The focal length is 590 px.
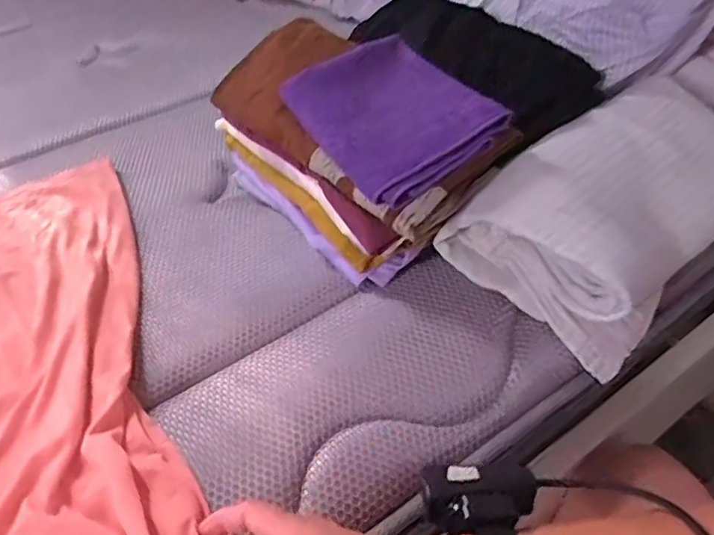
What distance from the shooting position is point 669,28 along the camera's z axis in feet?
1.776

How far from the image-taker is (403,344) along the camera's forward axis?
503 mm

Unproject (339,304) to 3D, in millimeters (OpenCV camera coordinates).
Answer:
(-16, 34, 538)

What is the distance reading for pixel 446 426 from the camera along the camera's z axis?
1.501 feet

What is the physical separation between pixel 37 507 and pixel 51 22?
0.895 meters

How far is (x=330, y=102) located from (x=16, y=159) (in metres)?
0.452

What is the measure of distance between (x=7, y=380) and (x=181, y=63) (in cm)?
55.3

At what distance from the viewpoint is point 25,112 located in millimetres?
788

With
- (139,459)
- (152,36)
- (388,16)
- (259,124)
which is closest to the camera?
(139,459)

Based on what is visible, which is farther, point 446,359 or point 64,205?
point 64,205

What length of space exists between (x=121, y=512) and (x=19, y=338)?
0.689ft

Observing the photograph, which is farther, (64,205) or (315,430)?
(64,205)

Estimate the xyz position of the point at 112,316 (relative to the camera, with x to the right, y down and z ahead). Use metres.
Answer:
(-0.216, 0.043, 0.511)

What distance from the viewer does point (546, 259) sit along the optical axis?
0.499 m

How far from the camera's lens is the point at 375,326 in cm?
51.6

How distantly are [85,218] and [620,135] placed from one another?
0.519m

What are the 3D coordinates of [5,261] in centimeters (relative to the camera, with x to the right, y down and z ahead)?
(-34.0, -0.5, 55.5)

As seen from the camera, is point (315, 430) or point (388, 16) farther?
point (388, 16)

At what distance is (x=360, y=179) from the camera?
484 millimetres

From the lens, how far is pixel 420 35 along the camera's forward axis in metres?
0.682

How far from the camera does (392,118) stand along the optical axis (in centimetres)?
49.2

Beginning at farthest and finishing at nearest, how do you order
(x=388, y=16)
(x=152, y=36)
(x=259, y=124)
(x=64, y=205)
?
(x=152, y=36) → (x=388, y=16) → (x=64, y=205) → (x=259, y=124)

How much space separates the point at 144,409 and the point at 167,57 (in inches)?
24.00
